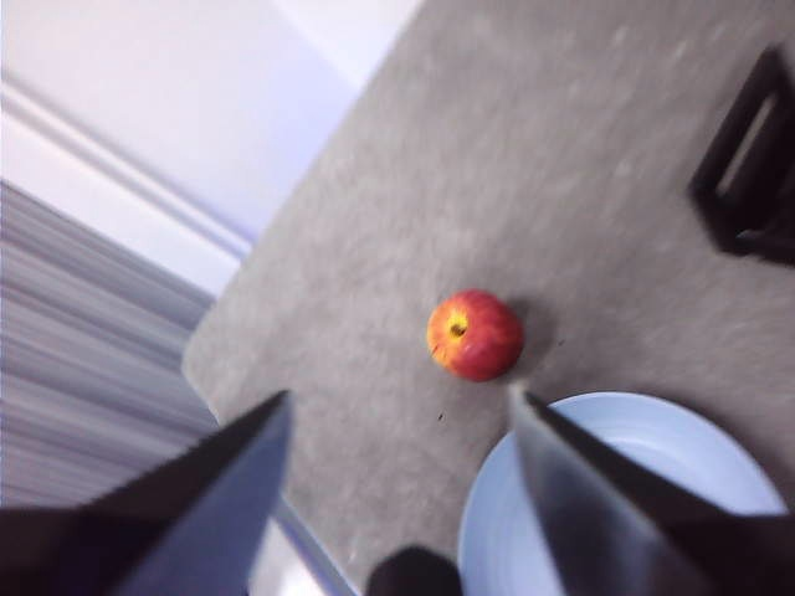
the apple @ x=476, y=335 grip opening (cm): 7
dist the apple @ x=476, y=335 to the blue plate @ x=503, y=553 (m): 0.16
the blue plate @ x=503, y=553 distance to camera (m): 0.40
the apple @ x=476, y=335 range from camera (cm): 43
